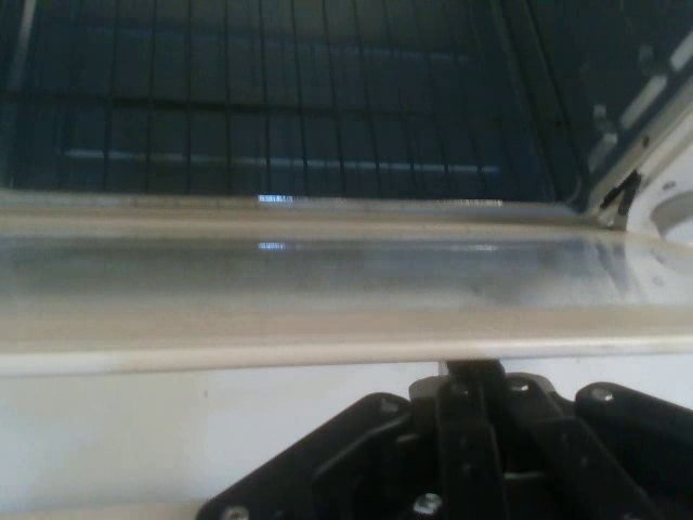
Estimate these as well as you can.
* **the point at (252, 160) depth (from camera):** 43.7 cm.
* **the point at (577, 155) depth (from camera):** 44.9 cm.
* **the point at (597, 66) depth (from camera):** 42.9 cm.
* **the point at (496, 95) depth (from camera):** 51.0 cm.
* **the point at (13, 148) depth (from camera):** 40.3 cm.
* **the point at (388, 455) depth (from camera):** 12.8 cm.
